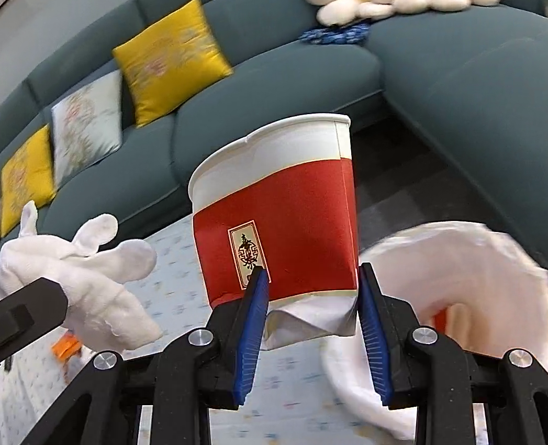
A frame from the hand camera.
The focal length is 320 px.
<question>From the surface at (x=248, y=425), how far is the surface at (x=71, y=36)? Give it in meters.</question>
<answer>1.749</answer>
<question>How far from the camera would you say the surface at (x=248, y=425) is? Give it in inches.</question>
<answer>12.8</answer>
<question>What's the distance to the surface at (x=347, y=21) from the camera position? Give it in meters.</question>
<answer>1.072</answer>
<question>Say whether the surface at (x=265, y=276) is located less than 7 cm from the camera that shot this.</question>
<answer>no</answer>
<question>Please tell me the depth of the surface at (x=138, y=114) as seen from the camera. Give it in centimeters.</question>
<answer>118.7</answer>
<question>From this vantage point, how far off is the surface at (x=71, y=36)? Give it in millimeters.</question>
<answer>1196</answer>
